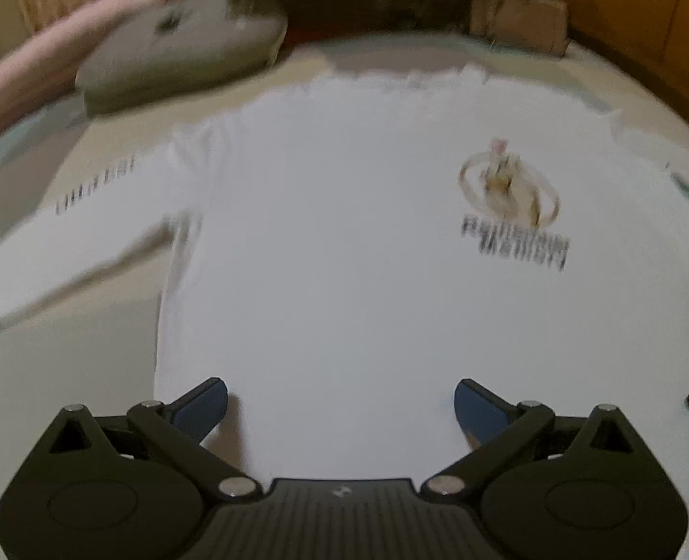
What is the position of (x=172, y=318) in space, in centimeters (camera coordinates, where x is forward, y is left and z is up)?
(17.6, 9.3, -2.0)

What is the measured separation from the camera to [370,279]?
0.609 feet

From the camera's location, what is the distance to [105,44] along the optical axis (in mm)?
365

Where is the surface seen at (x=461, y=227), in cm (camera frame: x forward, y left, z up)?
(20.7, -7.1, 3.2)

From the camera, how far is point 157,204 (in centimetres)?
23.5

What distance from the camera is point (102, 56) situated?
1.119ft

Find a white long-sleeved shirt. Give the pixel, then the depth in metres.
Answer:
[345,272], 0.189 metres

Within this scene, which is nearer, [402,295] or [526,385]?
[526,385]

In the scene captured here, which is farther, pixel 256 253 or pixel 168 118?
pixel 168 118

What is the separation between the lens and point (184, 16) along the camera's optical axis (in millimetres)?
407

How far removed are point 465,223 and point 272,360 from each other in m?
0.14

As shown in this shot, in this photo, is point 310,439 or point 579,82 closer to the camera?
point 310,439

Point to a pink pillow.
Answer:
(35,72)

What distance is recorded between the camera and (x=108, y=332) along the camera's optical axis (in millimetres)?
171

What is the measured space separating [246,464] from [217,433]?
0.02 m

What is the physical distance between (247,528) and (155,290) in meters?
0.17

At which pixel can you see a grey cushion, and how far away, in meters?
(178, 62), 0.341 meters

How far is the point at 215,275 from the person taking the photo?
192 millimetres

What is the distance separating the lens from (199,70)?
0.36 meters

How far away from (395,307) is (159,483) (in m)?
0.14
